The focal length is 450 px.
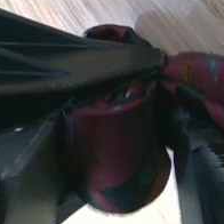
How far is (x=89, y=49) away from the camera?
14.3 cm

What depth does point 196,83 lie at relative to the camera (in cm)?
13.4

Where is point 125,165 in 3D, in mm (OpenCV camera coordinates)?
(4, 15, 133)

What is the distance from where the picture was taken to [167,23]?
0.15 m

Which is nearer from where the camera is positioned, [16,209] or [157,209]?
[16,209]

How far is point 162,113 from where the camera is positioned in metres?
0.14

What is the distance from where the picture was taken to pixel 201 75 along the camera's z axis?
0.13m

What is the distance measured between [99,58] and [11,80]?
0.03 m

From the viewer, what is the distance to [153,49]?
15.2cm

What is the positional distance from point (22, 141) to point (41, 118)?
0.069 ft

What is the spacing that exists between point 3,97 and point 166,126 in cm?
5.3

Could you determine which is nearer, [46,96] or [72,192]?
[46,96]

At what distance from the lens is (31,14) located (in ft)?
0.84

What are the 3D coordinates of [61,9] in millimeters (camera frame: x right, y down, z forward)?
(-25, -51, 220)

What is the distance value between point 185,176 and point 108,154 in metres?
0.02

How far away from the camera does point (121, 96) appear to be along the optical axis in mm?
132
